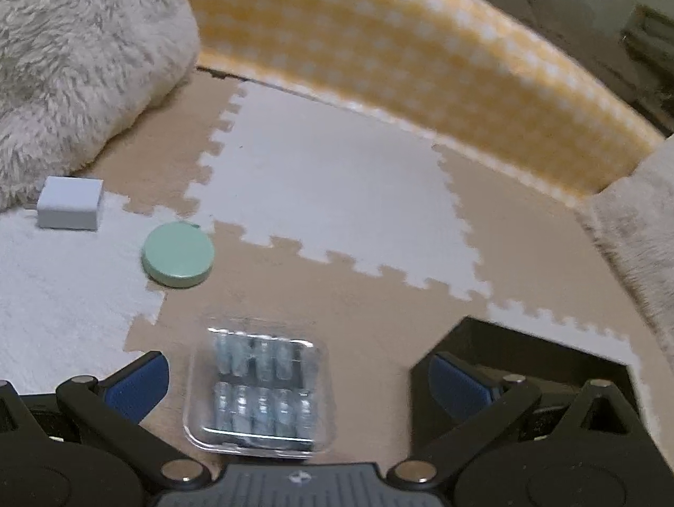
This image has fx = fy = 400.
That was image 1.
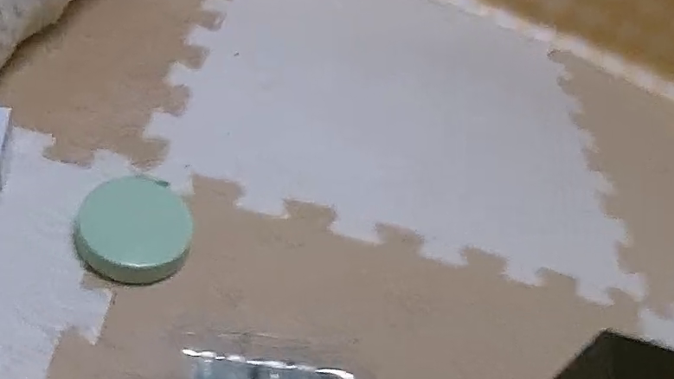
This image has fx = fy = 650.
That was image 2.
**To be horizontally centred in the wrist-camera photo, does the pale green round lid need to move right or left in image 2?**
right

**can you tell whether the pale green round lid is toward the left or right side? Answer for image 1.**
left

